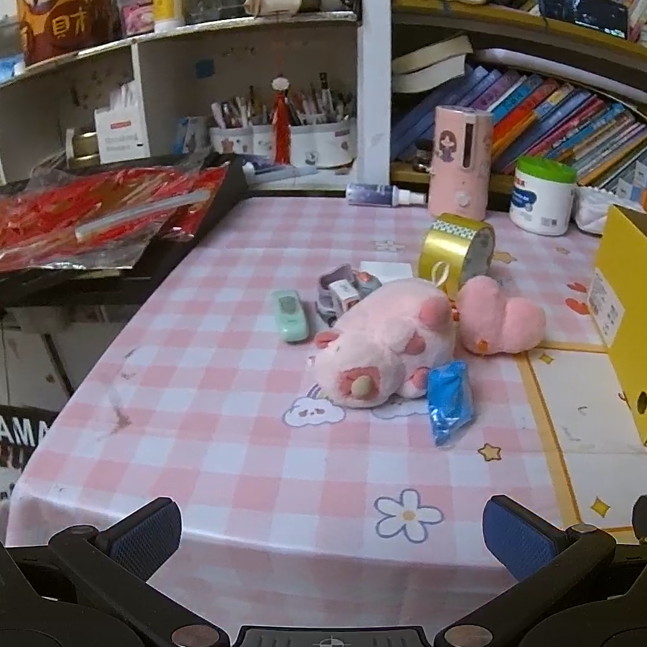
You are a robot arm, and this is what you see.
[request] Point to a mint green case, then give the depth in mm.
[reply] (290, 315), 394 millimeters
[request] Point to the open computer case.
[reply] open computer case not found
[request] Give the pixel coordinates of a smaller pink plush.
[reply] (501, 317)
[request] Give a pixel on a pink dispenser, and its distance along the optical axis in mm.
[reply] (460, 164), 561 millimeters
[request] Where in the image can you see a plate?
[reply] not in frame
